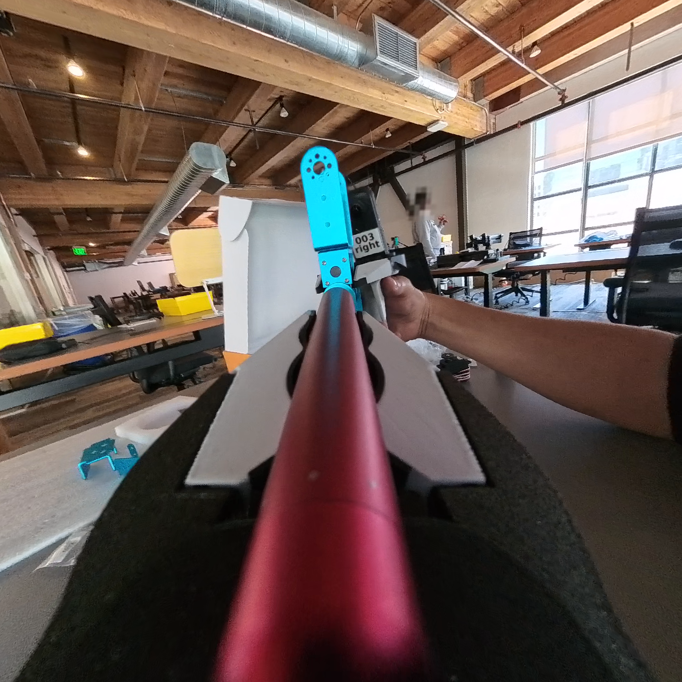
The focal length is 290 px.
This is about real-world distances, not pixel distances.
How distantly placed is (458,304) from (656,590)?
0.283 metres

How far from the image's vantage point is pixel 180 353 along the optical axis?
1227mm

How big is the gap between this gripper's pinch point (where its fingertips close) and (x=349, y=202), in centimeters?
23.5

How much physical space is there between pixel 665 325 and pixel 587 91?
4.983 meters

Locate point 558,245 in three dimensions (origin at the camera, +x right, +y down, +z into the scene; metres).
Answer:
(3.652, -1.598, 4.796)

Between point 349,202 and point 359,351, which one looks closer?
point 359,351

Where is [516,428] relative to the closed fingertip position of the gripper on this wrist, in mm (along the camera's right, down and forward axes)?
(212, 120, 193)

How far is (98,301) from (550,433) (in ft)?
7.299

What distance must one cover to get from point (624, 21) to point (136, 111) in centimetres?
600.9

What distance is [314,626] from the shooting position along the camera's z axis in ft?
0.133

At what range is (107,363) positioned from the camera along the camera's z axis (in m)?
1.102

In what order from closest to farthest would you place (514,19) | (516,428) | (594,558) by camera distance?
(594,558) < (516,428) < (514,19)

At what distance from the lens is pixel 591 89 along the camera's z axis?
4.266 metres

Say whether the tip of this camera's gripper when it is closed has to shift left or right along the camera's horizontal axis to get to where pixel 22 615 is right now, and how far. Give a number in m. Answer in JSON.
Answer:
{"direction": "left", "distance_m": 0.246}

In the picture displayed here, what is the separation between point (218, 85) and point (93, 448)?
511.4cm

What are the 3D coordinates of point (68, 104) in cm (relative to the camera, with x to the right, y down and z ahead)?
(-358.0, -310.4, 376.3)

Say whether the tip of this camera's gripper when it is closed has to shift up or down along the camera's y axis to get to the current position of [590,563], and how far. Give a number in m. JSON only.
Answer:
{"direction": "down", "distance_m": 0.054}

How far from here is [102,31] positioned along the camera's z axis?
2.016 m

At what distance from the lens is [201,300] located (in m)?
1.652

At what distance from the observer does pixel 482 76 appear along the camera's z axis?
455.9cm

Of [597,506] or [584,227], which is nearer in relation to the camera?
[597,506]

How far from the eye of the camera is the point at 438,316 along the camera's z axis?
1.223 feet

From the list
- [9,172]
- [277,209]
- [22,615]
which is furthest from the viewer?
[9,172]

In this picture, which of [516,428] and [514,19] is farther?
[514,19]

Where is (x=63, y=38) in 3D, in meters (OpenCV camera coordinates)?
(-2.702, -2.951, 2.788)

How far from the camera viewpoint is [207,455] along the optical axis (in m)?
0.068
